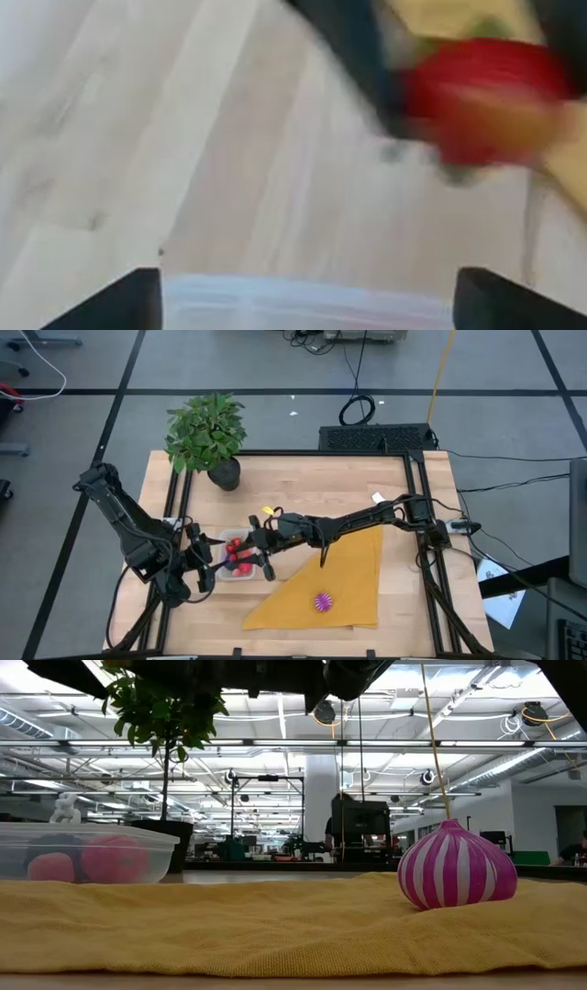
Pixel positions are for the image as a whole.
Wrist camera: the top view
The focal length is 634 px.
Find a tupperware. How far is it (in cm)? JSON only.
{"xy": [178, 303], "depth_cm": 28.8}
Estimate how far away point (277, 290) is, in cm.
27.2
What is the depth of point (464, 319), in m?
0.103
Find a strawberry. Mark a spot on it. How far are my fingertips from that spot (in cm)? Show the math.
Where the fingertips would meet: pixel (314, 301), depth ≈ 11.0 cm
Strawberry: pixel (484, 98), depth ≈ 8.5 cm
Forward = object depth - fingertip depth = 8.5 - 11.0 = -2.5 cm
Right of the fingertips ≈ 2.1 cm
Down from the fingertips ≈ -3.1 cm
Straight-line distance = sqrt(forward^2 + right^2 + down^2) = sqrt((-2.5)^2 + 2.1^2 + (-3.1)^2) = 4.5 cm
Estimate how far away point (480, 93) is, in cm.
8.5
